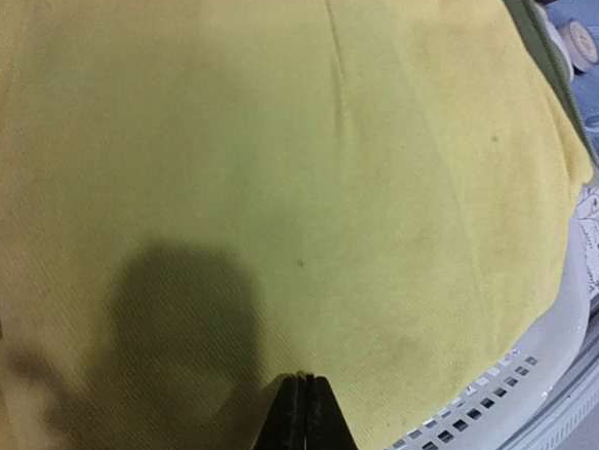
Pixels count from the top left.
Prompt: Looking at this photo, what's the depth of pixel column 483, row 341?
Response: That's 14.4 cm.

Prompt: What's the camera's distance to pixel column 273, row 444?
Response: Roughly 6.2 cm from the viewpoint.

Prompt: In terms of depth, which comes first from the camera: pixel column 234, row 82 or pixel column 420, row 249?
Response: Looks like pixel column 234, row 82.

